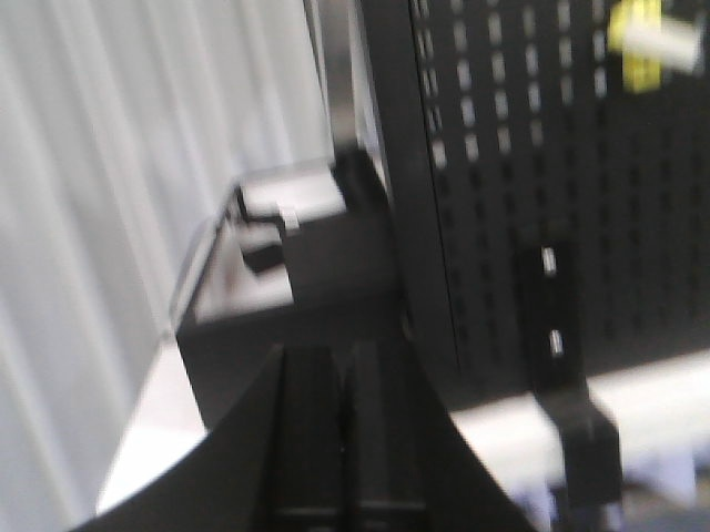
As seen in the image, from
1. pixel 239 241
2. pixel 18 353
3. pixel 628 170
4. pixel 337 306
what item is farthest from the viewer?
pixel 18 353

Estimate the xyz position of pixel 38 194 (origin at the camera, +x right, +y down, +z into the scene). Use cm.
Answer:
(-51.3, -8.4, 93.9)

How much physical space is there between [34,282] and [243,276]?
678 mm

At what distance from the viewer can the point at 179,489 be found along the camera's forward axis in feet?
0.219

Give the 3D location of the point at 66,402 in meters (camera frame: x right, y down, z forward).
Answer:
(-0.538, 0.317, 1.086)

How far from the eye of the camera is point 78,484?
43.80 inches

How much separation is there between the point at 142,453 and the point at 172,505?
11.66 inches

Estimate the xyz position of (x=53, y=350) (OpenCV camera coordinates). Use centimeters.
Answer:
(-54.3, 20.6, 104.9)

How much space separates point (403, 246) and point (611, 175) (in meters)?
0.109

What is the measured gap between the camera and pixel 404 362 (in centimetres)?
10.1

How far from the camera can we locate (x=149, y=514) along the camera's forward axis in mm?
63

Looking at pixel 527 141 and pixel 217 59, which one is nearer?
pixel 527 141

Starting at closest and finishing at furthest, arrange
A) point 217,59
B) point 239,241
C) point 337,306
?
point 337,306 → point 239,241 → point 217,59

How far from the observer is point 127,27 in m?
0.880

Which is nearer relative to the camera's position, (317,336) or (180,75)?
(317,336)

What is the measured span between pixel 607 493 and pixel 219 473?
11.32 inches

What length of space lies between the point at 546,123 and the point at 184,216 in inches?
32.38

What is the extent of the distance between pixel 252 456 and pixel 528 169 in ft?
0.749

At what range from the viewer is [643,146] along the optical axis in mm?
266

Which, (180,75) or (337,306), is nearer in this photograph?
(337,306)

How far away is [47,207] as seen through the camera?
94.4 cm

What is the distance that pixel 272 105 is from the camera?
919 millimetres

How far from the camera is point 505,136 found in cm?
25.9
